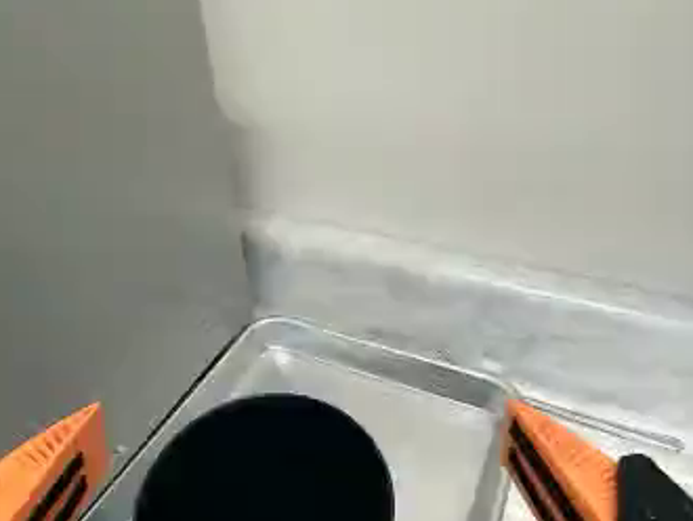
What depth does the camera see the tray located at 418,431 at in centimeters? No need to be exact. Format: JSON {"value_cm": 38}
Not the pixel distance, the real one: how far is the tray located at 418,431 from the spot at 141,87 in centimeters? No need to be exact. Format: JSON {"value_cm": 30}
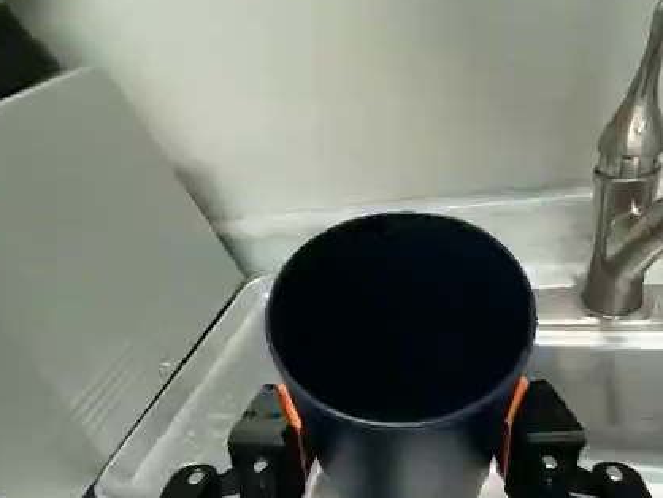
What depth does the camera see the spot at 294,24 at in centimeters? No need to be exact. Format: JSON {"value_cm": 42}
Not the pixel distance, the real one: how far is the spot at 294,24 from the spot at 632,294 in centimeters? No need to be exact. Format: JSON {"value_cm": 42}
